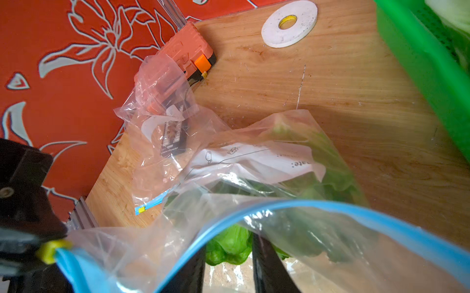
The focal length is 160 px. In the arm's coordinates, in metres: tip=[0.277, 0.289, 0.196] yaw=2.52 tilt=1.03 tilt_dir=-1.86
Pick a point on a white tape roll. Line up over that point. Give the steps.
White tape roll: at (278, 38)
Spot straight below the gripper: (290, 235)
Gap right in the image ≈ 0.034 m (as if seen from straight overhead; perspective puts the point's pixel left of the landing spot)
Gap up in the image ≈ 0.377 m
Image right, in the arm's axes = (cos(yaw), sin(yaw)) = (cos(2.52), sin(2.52)) = (-0.813, 0.582)
Image up, in the arm's axes = (-sin(yaw), cos(yaw)) = (-0.582, -0.813)
Move = gap right × image right + gap up × image up = 0.034 × (-0.813, 0.582) + 0.377 × (-0.582, -0.813) = (-0.247, -0.287) m
Goal = tip + move = (0.277, 0.289) + (-0.247, -0.287) = (0.030, 0.002) m
Distance to move = √((-0.247)² + (-0.287)²) = 0.379 m
Lined up before the move (within 0.02 m)? 0.379 ≥ 0.02, so no
